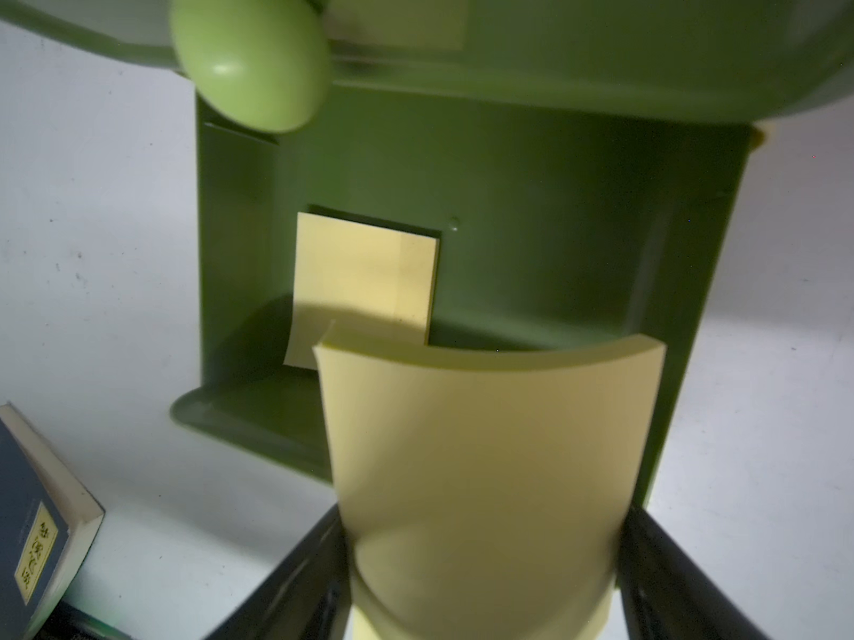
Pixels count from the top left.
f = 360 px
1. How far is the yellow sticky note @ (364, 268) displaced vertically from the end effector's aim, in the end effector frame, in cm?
up by 2.8
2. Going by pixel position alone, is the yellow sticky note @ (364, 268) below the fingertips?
no
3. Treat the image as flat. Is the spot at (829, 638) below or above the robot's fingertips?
below
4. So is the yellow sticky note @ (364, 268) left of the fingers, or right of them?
left
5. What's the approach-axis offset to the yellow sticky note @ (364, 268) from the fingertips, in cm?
10.9
